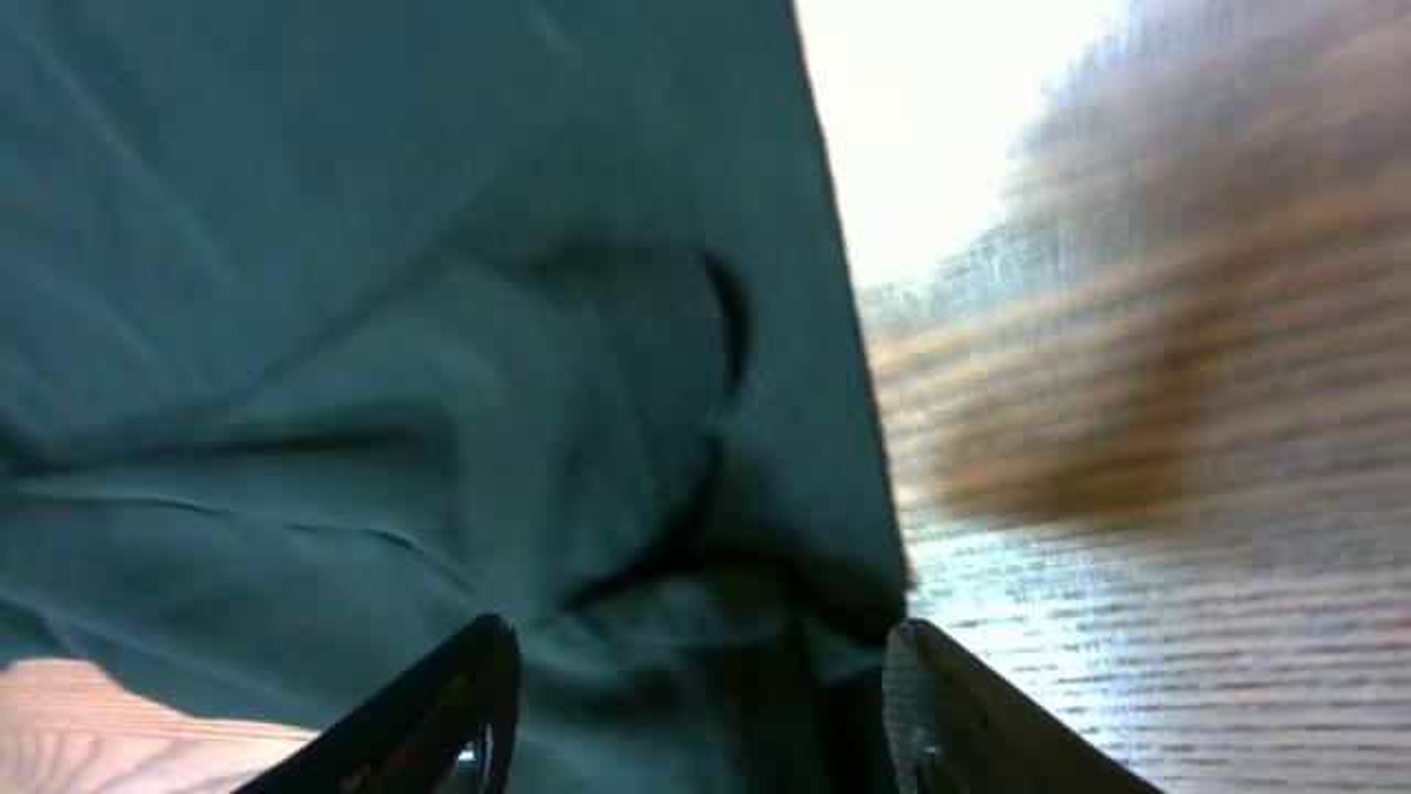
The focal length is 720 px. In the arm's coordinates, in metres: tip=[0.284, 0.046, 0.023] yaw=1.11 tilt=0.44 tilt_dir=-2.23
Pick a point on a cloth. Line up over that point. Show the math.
Cloth: at (433, 376)
Spot straight below the gripper: (787, 527)
Error right in the image ≈ -0.084 m
Error up in the image ≈ 0.015 m
Image right, in the arm's axes = (cos(yaw), sin(yaw)) = (cos(1.11), sin(1.11)) = (0.445, 0.896)
Image up, in the arm's axes = (-sin(yaw), cos(yaw)) = (-0.896, 0.445)
Move = error right × image right + error up × image up = -0.084 × (0.445, 0.896) + 0.015 × (-0.896, 0.445) = (-0.051, -0.069) m
New position = tip + move = (0.284, 0.046) + (-0.051, -0.069) = (0.233, -0.023) m
Length of the move = √((-0.051)² + (-0.069)²) = 0.086 m
Lined up already (within 0.02 m)? 0.086 ≥ 0.02, so no
